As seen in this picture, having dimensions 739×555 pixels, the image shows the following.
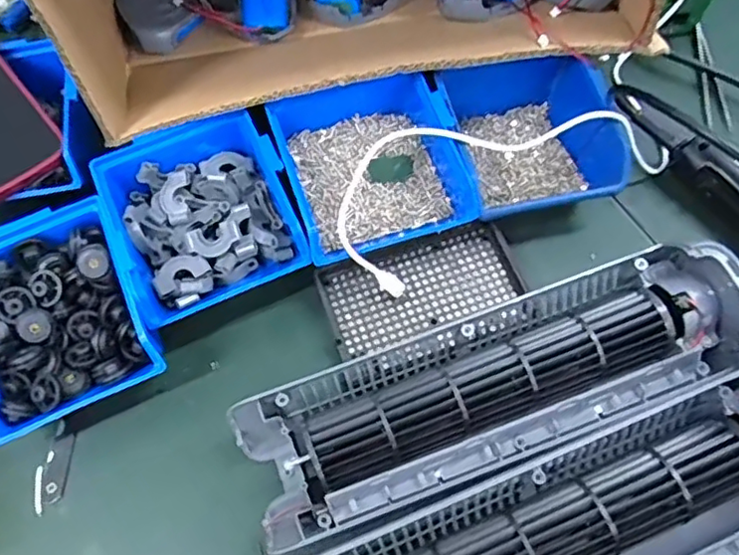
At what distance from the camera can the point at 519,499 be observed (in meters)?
0.362

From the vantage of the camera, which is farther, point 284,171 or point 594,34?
point 594,34

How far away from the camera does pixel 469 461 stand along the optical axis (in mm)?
343

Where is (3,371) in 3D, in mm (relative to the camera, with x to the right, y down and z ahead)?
(-237, 61, 385)

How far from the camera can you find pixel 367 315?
42.2 centimetres

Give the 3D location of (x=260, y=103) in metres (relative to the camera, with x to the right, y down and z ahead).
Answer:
(-0.078, -0.123, 0.432)

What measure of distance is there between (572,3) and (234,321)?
36.0 cm

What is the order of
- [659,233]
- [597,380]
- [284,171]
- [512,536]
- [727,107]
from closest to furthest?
1. [512,536]
2. [597,380]
3. [284,171]
4. [659,233]
5. [727,107]

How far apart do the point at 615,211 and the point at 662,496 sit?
0.224 metres

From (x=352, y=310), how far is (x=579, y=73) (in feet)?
0.801

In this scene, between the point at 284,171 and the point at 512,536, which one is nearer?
the point at 512,536

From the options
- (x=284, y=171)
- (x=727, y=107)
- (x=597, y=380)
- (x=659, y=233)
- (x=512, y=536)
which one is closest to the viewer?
(x=512, y=536)

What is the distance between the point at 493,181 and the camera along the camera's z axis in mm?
478

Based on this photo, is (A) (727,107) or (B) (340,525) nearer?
(B) (340,525)

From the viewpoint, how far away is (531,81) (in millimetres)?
479

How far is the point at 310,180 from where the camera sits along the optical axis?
1.501 feet

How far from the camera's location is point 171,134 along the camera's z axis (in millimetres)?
430

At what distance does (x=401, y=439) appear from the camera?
1.138ft

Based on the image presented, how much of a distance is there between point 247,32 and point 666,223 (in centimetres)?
36.3

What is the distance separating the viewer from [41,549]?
14.58 inches

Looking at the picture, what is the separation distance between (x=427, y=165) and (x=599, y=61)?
0.146 metres

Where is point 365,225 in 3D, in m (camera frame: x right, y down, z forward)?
(-0.003, -0.038, 0.448)

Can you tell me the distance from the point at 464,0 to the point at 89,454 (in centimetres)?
43.0
